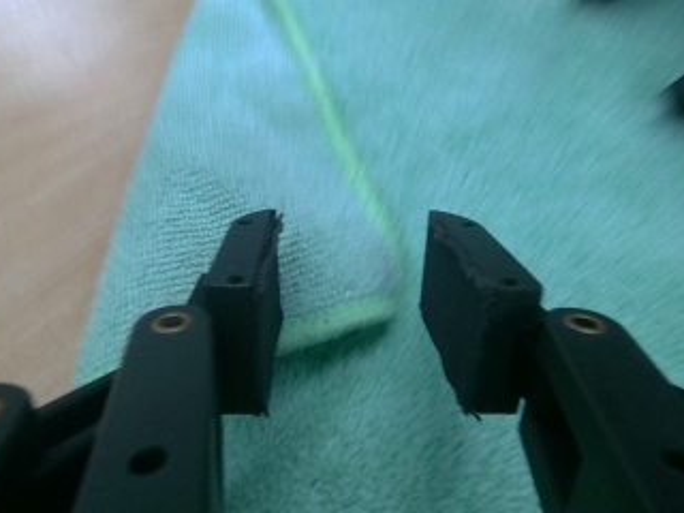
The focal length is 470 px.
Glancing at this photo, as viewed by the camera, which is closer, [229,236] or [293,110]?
[229,236]

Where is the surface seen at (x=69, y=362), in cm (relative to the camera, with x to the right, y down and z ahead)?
(-7.0, 2.7, 11.6)

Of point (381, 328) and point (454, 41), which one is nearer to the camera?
point (381, 328)

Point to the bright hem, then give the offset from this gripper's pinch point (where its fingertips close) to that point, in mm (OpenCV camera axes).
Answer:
(340, 161), offset (-1, -25, 36)

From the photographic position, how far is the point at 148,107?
15.5cm

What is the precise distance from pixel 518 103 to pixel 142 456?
0.519 ft

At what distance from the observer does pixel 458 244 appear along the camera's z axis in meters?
0.089

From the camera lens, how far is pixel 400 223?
135 mm

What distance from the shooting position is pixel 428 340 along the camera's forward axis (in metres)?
0.109

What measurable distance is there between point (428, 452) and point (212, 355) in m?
0.067

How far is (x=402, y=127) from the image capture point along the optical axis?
155mm

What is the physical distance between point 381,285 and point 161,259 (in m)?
0.055

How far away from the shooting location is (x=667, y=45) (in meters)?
0.178

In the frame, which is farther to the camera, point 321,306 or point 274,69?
point 274,69

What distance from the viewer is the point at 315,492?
0.106 m

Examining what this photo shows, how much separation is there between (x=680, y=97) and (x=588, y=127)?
2.5 cm

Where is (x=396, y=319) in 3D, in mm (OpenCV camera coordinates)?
(13, 15, 112)

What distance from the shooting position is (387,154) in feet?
0.491
